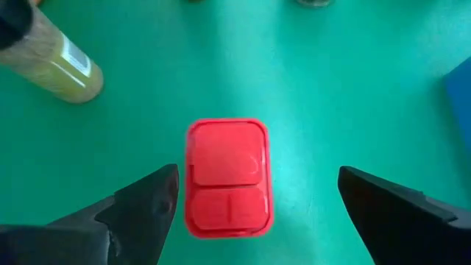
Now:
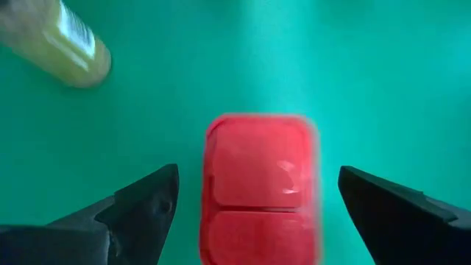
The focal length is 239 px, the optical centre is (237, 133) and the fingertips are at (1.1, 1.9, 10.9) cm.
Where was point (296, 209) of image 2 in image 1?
[255, 185]
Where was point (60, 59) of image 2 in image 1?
[61, 81]
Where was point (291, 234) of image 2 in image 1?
[252, 203]
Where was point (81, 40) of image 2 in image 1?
[79, 64]
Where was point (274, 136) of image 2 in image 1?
[239, 133]
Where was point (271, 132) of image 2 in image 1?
[238, 131]
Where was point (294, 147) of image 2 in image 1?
[256, 141]
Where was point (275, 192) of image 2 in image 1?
[240, 173]
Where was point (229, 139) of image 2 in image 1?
[205, 136]
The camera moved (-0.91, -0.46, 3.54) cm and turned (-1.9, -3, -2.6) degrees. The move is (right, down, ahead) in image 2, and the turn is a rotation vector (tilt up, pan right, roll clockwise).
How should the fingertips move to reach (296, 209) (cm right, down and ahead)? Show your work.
Same point in image 1: (255, 185)
Lens distortion: small
Without the rotation = (255, 185) rotated by (1.9, 3, 2.6) degrees = (265, 178)
Parallax in x = 265 − 296 = -31 px
Pixels from centre = 265 − 237 = 28 px
Depth = (focal length × move right − pixels from centre × move ahead) ÷ parallax = (239 × (-0.91) − 28 × 3.54) ÷ (-31) = (-217.49 − 99.12) ÷ (-31) = -316.61 ÷ (-31) = 10.2 cm
Right of the camera = (x − centre x) × depth ÷ focal length = (296 − 237) × 10.2 ÷ 239 = 2.5 cm
Down from the camera = (y − centre y) × depth ÷ focal length = (209 − 133) × 10.2 ÷ 239 = 3.2 cm
Offset = (right, down, depth) − fingertips = (2.5, 3.2, 10.2) − (1.1, 1.9, 10.9) = (1.4, 1.3, -0.7) cm
If I closed now, would that point be between the fingertips? maybe
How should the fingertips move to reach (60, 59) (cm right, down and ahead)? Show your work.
Same point in image 1: (61, 81)
Lens distortion: small
Without the rotation = (61, 81) rotated by (1.9, 3, 2.6) degrees = (81, 67)
Parallax in x = 81 − 60 = 21 px
Pixels from centre = 81 − 237 = -156 px
Depth = (focal length × move right − pixels from centre × move ahead) ÷ parallax = (239 × (-0.91) − (-156) × 3.54) ÷ 21 = (-217.49 − (-552.24)) ÷ 21 = 334.75 ÷ 21 = 15.9 cm
Right of the camera ≈ -11.9 cm
Down from the camera ≈ -5.1 cm
Offset = (right, down, depth) − fingertips = (-11.9, -5.1, 15.9) − (1.1, 1.9, 10.9) = (-13.0, -7.0, 5.0) cm
If I closed now, would that point be between the fingertips? no
